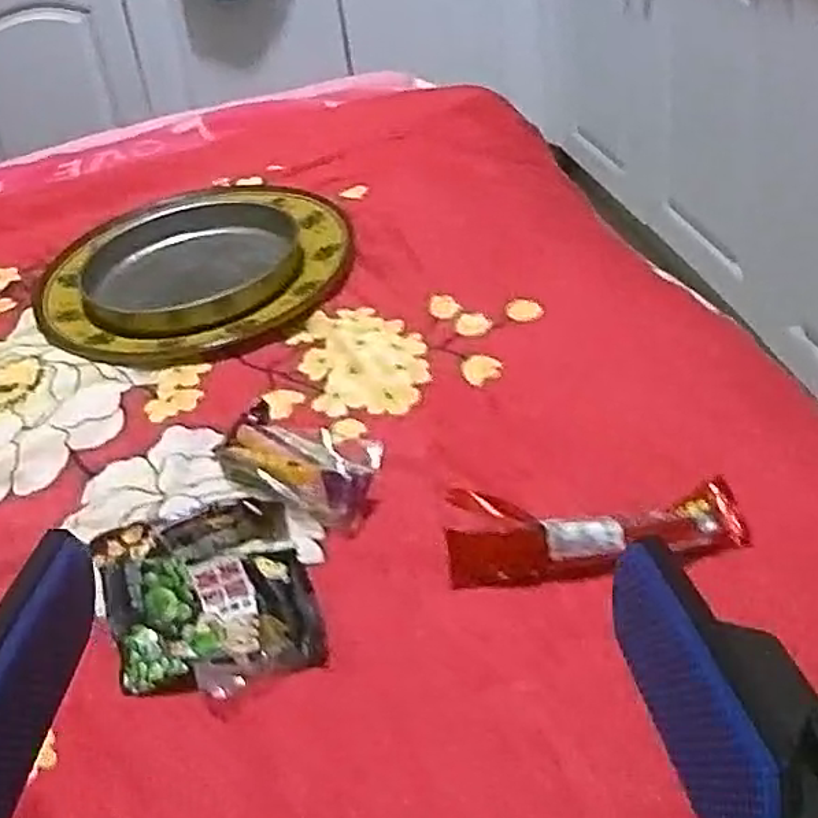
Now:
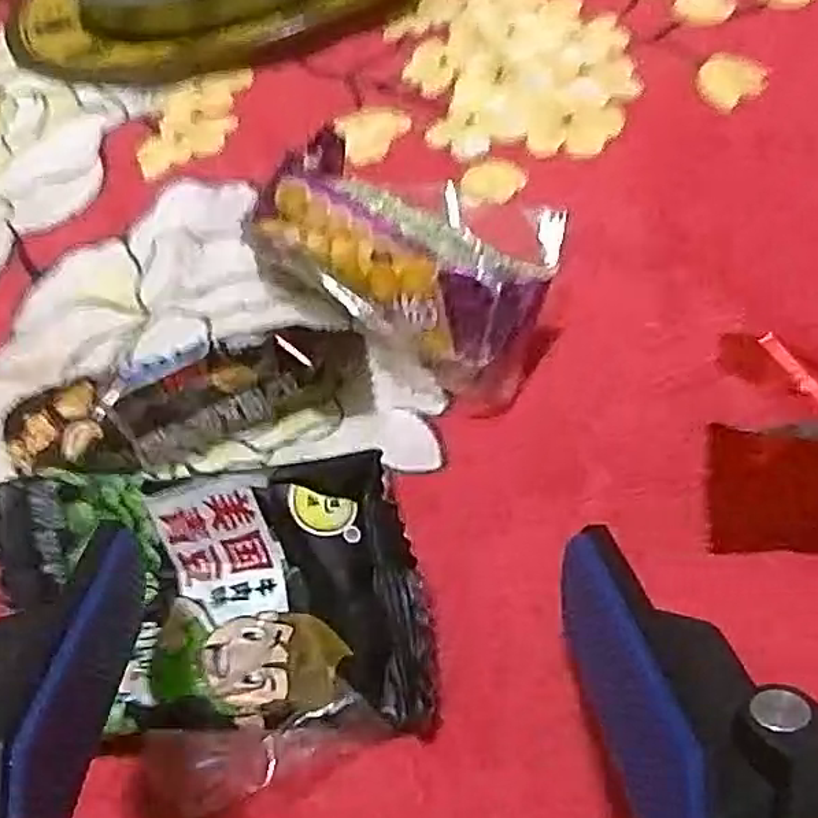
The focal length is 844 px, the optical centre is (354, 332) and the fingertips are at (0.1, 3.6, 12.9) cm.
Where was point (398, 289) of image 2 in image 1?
[300, 479]
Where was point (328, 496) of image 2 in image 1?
[274, 561]
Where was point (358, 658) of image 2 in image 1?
[291, 630]
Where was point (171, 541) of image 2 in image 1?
[199, 587]
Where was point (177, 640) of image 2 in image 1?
[204, 629]
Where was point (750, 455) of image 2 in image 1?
[463, 542]
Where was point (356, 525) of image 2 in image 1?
[288, 575]
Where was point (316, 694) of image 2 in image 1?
[272, 646]
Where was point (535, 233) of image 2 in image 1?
[367, 453]
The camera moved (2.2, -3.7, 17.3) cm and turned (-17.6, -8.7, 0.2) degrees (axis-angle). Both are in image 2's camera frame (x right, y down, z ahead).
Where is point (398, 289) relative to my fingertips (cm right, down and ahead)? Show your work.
Match in image 1: (300, 479)
Lens distortion: small
Corrected for the turn = (300, 479) rotated by (17.6, 8.7, -0.2) degrees = (429, 217)
Disparity in y = 217 - 289 = -72 px
Pixels from centre = 217 - 332 = -115 px
Depth = (focal length · move down - pixels from centre · move ahead) / disparity = (844 · (-3.7) - (-115) · 17.3) / (-72) = (-3122.8 - (-1989.5)) / (-72) = -1133.3 / (-72) = 15.7 cm
Right of the camera = (x - centre x) · depth / focal length = (398 - 354) · 15.7 / 844 = 0.8 cm
Down from the camera = (y - centre y) · depth / focal length = (289 - 332) · 15.7 / 844 = -0.8 cm
Offset = (right, down, depth) - fingertips = (0.8, -0.8, 15.7) - (0.1, 3.6, 12.9) = (0.7, -4.4, 2.8) cm
Between the fingers? no
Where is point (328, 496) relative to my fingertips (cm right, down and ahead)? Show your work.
Match in image 1: (274, 561)
Lens distortion: small
Corrected for the turn = (274, 561) rotated by (17.6, 8.7, -0.2) degrees = (404, 296)
Disparity in y = 296 - 496 = -200 px
Pixels from centre = 296 - 332 = -36 px
Depth = (focal length · move down - pixels from centre · move ahead) / disparity = (844 · (-3.7) - (-36) · 17.3) / (-200) = (-3122.8 - (-622.8)) / (-200) = -2500 / (-200) = 12.5 cm
Right of the camera = (x - centre x) · depth / focal length = (328 - 354) · 12.5 / 844 = -0.4 cm
Down from the camera = (y - centre y) · depth / focal length = (496 - 332) · 12.5 / 844 = 2.4 cm
Offset = (right, down, depth) - fingertips = (-0.4, 2.4, 12.5) - (0.1, 3.6, 12.9) = (-0.5, -1.2, -0.4) cm
Between the fingers? maybe
